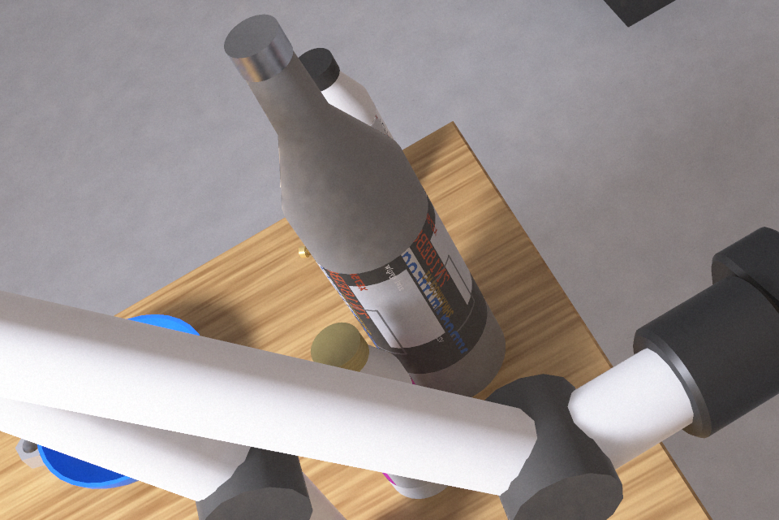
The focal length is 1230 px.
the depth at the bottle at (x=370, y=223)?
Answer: around 66.9 centimeters
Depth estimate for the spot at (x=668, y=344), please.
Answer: around 57.8 centimeters
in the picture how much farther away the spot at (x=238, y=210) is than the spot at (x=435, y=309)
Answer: around 146.4 centimeters
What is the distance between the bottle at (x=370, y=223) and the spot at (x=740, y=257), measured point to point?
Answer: around 19.4 centimeters
